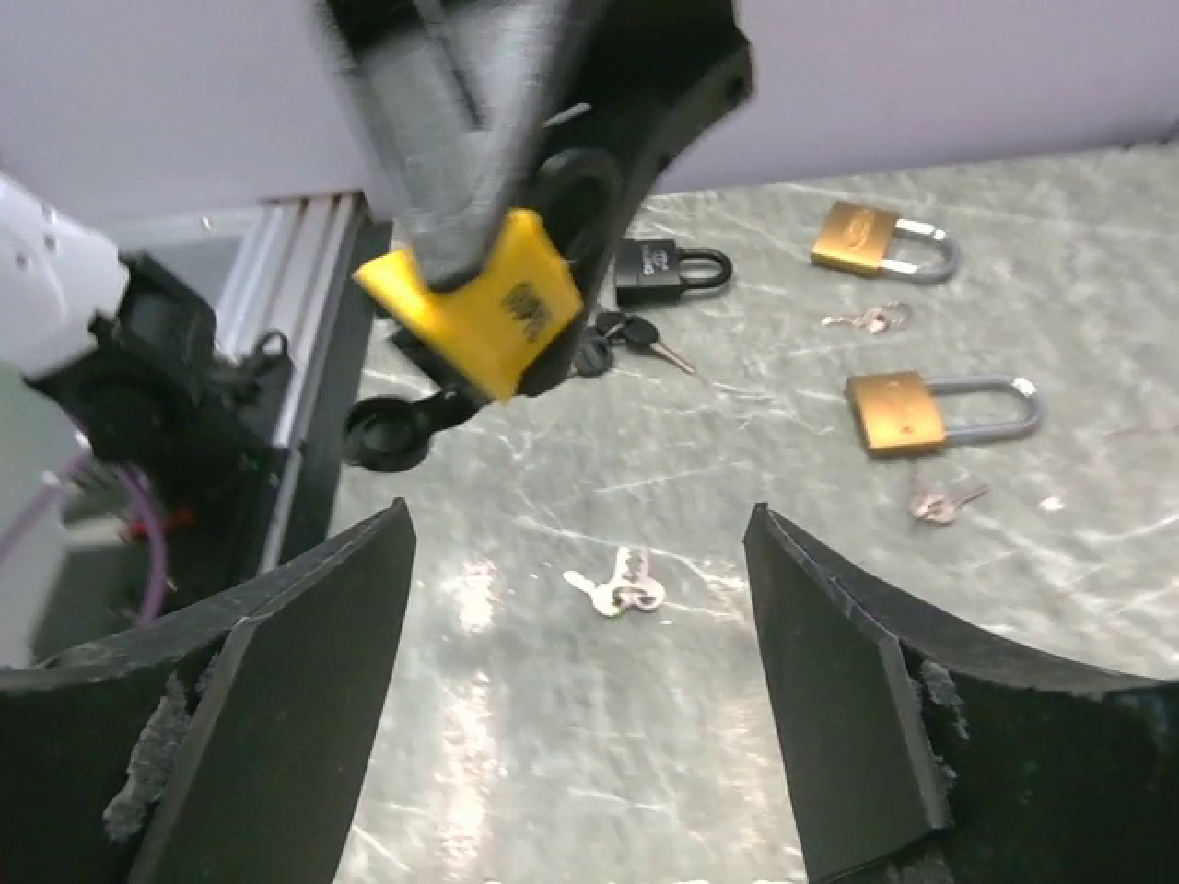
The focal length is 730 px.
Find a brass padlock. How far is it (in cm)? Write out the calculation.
Pixel: (898, 415)
Endpoints: (855, 416), (1042, 406)
Size in pixels = √((1042 - 855)² + (416 - 406)²) = 187 px
True size ≈ 12.1 cm
Depth = focal length · true size / size in pixels = 730 · 12.1 / 187 = 47.2 cm
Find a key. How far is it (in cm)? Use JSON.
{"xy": [636, 332], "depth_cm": 51.1}
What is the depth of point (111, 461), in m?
0.398
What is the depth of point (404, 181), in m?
0.151
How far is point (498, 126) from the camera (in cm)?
14.9
